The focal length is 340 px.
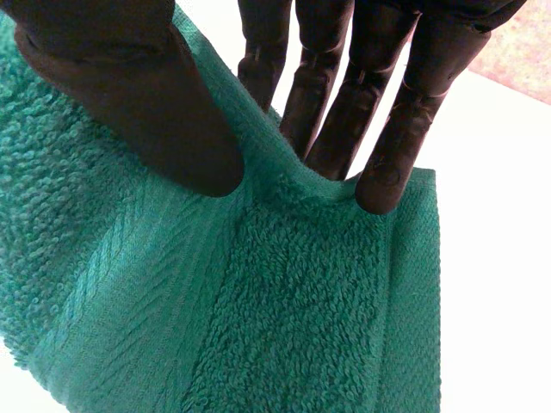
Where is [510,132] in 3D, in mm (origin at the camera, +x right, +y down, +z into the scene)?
(318, -96, 447)

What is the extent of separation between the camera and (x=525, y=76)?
0.513m

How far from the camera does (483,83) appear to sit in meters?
0.521

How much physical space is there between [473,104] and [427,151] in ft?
0.512

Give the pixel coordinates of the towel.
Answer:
(284, 301)

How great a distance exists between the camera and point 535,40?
0.487m

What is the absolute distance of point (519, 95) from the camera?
1.704 feet

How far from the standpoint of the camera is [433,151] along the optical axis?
1.287 ft

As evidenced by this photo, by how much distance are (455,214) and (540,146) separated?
21.1 centimetres

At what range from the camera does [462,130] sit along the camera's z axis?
429 millimetres

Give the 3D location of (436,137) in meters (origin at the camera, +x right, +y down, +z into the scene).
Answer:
(0.200, -0.081, 0.410)

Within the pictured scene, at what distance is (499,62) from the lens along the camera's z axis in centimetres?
52.1

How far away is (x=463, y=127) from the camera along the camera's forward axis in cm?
43.4
